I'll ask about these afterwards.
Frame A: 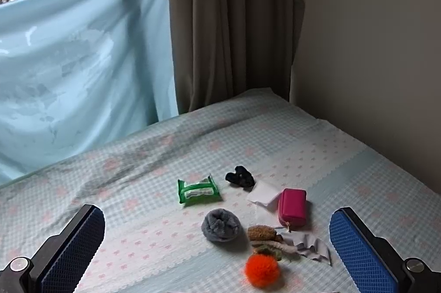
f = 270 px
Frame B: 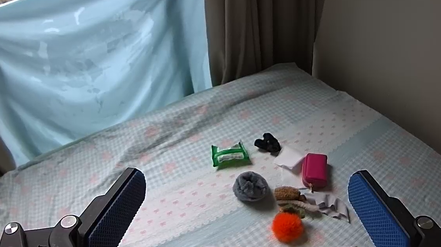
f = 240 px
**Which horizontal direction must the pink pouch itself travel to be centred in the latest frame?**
left

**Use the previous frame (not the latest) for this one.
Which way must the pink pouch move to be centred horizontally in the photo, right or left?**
left

